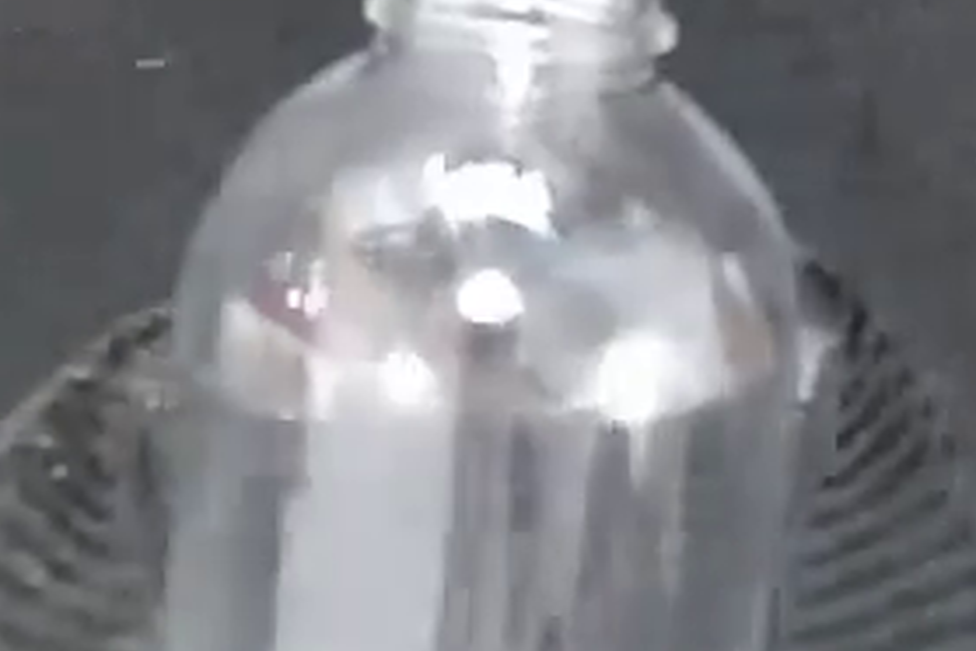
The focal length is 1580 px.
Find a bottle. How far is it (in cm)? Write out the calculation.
Location: (481, 383)
Edges: (169, 402), (795, 402)
Span in the image = 795 - 169 = 626 px
Actual span ≈ 4.3 cm
Distance = focal length × actual span / span in the image = 1580 × 4.3 / 626 = 10.9 cm
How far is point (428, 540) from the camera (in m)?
0.100
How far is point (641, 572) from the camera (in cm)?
10.5
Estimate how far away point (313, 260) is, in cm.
10.2
